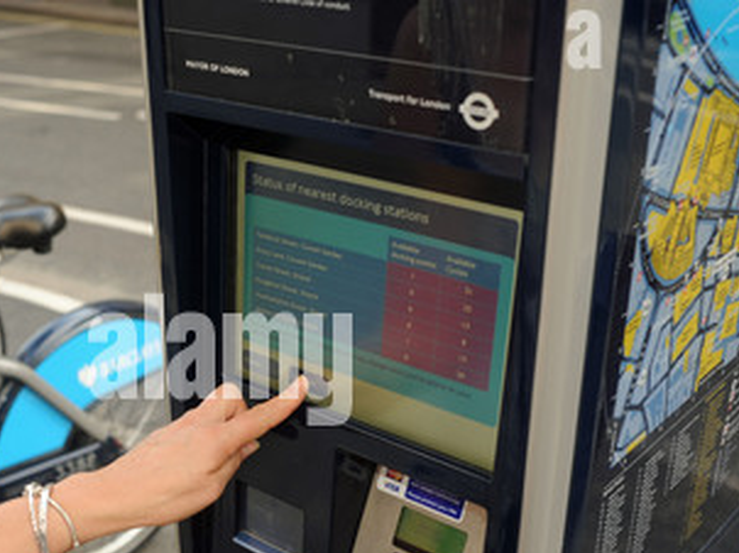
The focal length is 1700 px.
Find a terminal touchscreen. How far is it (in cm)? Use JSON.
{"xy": [382, 294], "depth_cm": 191.3}
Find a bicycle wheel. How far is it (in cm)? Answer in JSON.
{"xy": [99, 387], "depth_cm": 329.0}
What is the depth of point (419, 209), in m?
1.856
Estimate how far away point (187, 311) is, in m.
2.034
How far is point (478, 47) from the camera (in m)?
1.698
